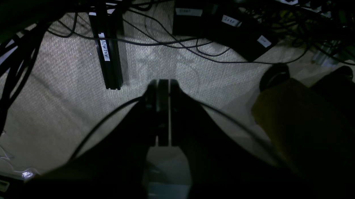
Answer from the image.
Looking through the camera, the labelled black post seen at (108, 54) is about 22.8 inches away.
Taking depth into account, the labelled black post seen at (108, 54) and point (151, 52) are 6.4 inches apart.
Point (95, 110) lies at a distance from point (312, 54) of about 41.5 inches.
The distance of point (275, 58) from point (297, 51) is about 3.4 inches.
